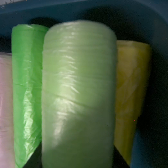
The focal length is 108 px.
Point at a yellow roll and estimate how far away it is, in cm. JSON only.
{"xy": [133, 83], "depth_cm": 8.7}
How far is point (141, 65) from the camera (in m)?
0.085
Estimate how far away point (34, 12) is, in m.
0.092
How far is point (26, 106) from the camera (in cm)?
8.6
